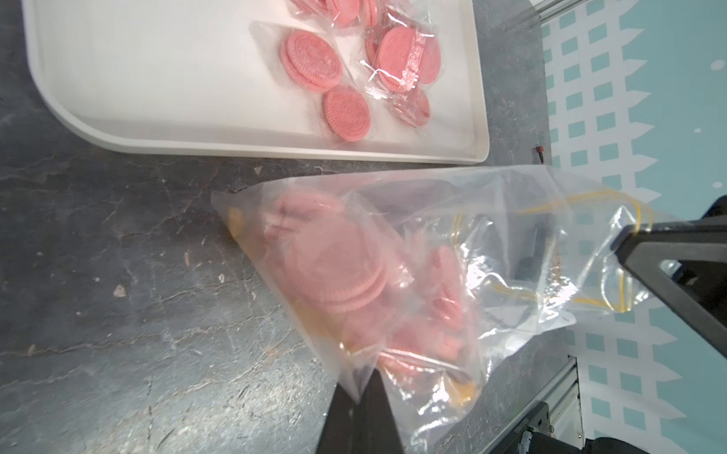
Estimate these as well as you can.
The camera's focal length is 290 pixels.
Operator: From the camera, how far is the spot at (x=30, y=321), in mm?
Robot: 119 millimeters
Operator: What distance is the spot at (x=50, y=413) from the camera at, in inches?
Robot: 4.8 inches
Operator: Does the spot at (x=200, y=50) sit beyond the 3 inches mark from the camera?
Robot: yes
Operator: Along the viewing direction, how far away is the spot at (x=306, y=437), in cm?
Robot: 20.3 centimeters
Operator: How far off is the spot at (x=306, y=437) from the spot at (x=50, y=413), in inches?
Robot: 5.4 inches
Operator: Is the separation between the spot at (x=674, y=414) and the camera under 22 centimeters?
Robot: no
